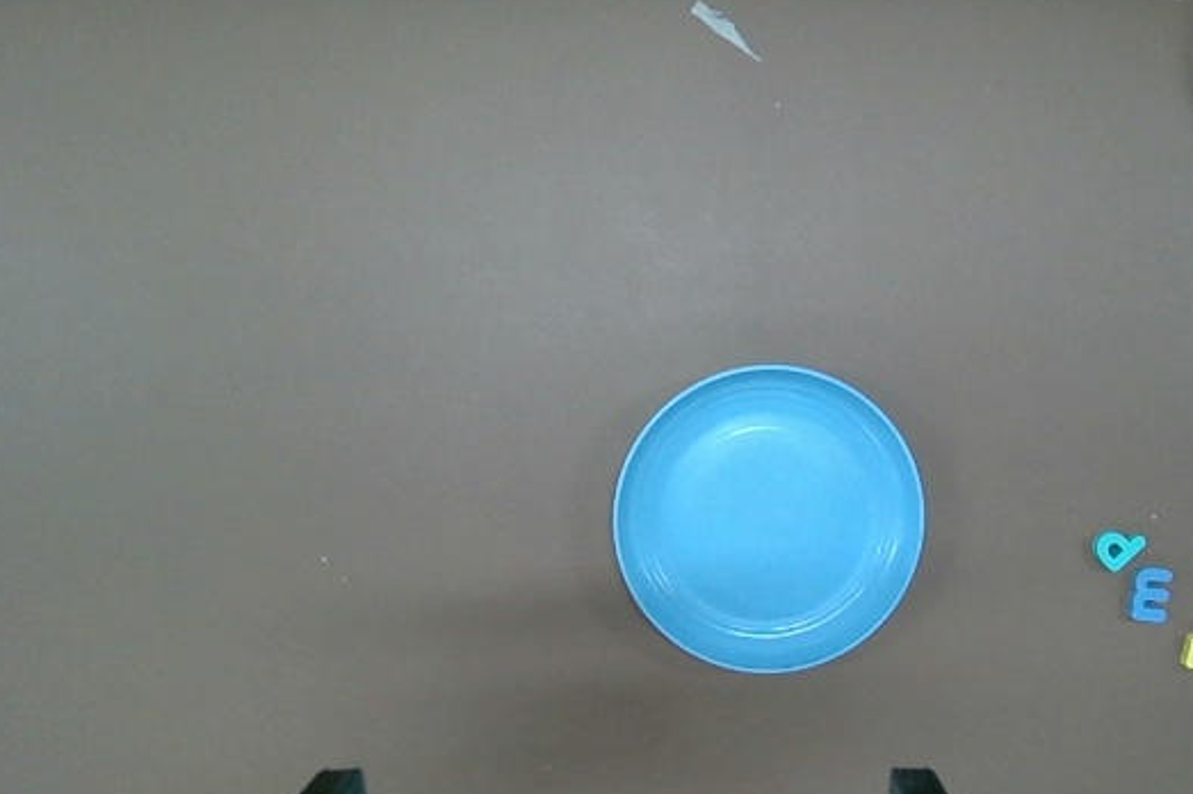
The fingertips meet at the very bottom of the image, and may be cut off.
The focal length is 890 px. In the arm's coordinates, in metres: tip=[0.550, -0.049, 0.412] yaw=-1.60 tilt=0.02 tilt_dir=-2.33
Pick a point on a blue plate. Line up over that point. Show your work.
Blue plate: pixel (767, 503)
Where the gripper would land: (661, 486)
Gap right in the image ≈ 0.069 m
Gap up in the image ≈ -0.013 m
Image right, in the arm's axes = (cos(yaw), sin(yaw)) = (cos(-1.60), sin(-1.60)) = (-0.029, -1.000)
Image up, in the arm's axes = (-sin(yaw), cos(yaw)) = (1.000, -0.029)
Move = gap right * image right + gap up * image up = 0.069 * (-0.029, -1.000) + (-0.013) * (1.000, -0.029) = (-0.015, -0.069) m
Goal = tip + move = (0.550, -0.049) + (-0.015, -0.069) = (0.535, -0.118) m
Distance to move = sqrt((-0.015)^2 + (-0.069)^2) = 0.071 m
Already lined up (within 0.02 m)? 0.071 >= 0.02, so no
